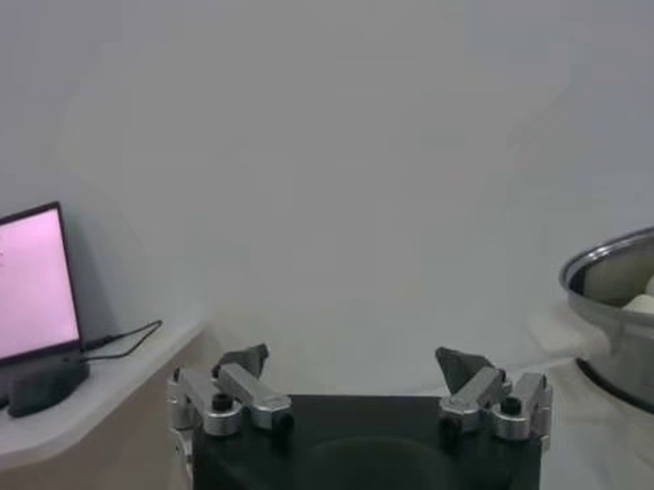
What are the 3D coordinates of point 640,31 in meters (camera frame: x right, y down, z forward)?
(0.430, -0.293, 0.586)

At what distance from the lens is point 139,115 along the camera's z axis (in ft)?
2.26

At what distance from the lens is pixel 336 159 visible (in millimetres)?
664

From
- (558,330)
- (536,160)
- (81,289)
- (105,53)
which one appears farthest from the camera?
(81,289)

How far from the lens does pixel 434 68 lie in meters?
0.63

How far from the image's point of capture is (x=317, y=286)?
69.8 centimetres

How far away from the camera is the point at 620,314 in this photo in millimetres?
298

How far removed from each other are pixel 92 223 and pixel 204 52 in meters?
0.33

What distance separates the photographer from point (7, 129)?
71.9 centimetres

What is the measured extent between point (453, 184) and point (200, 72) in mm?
418

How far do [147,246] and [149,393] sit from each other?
255mm

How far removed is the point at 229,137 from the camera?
678 millimetres

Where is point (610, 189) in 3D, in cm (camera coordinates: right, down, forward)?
(41.2, -8.0, 62.2)

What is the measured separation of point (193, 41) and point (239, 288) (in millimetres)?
383

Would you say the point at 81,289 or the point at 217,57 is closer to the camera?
the point at 217,57

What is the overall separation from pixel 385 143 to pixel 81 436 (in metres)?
0.52

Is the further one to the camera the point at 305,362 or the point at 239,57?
the point at 305,362

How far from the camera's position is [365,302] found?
0.69 m

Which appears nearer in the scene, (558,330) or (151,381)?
(558,330)

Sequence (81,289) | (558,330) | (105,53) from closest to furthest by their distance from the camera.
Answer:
(558,330), (105,53), (81,289)

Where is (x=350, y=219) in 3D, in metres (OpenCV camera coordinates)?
(0.037, -0.040, 0.676)

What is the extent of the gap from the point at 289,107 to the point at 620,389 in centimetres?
54.0

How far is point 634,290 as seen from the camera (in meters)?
0.44
